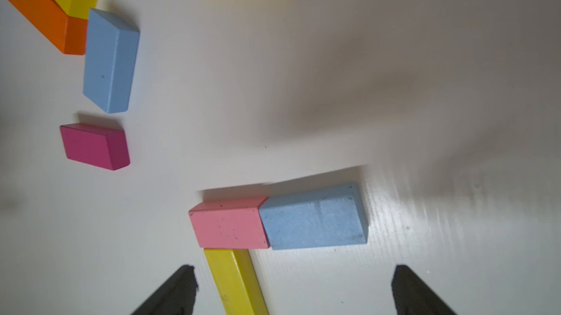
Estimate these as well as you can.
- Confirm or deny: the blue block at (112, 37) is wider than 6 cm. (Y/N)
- N.
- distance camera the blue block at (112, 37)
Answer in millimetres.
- 149 mm.
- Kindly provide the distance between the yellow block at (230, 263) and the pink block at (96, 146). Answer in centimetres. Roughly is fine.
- 14 cm.
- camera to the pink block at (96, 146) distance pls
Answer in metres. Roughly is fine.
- 0.18 m.
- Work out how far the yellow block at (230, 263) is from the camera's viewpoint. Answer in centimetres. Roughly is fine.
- 16 cm.
